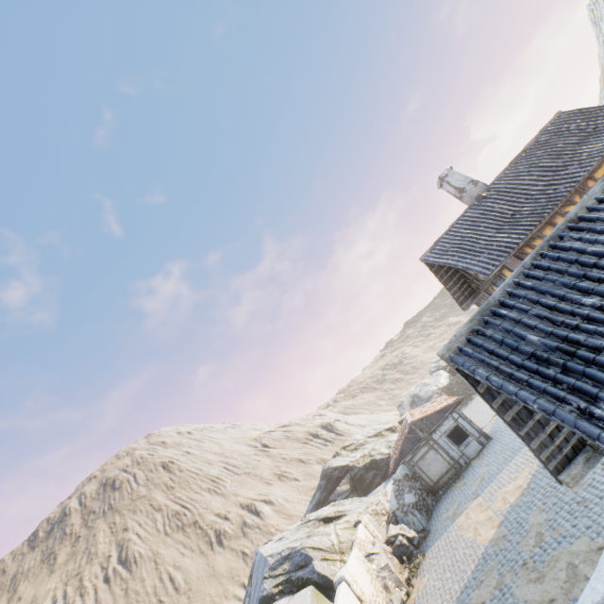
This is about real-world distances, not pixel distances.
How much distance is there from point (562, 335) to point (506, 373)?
0.77 metres

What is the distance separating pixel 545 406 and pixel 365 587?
15.9m

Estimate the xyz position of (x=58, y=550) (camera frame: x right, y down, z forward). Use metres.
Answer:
(-46.20, 47.09, 57.19)

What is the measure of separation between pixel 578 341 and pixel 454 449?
22.7m

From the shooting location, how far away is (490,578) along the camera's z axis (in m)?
11.1

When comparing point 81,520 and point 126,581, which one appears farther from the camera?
point 81,520

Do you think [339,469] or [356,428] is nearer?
[339,469]

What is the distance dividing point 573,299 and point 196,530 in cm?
6032

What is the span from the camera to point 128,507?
5862 cm

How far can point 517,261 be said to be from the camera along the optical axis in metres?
12.0

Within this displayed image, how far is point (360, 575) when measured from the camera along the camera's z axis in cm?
1427

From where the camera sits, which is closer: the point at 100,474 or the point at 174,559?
the point at 174,559

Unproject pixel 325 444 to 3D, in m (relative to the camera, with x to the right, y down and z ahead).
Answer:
(4.75, 29.17, 62.03)

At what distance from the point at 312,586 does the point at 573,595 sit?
1342cm

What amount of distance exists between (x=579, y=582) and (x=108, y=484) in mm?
86477

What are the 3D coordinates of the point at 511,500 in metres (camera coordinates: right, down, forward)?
(9.58, 9.06, 13.77)

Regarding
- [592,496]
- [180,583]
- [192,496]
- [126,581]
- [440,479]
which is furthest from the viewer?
[192,496]

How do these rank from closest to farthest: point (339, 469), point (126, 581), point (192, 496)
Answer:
point (339, 469)
point (126, 581)
point (192, 496)

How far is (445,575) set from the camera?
1352 cm

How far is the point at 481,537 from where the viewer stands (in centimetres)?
1349

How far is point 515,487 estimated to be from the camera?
14352mm

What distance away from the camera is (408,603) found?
46.8ft

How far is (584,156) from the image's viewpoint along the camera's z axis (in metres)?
12.4
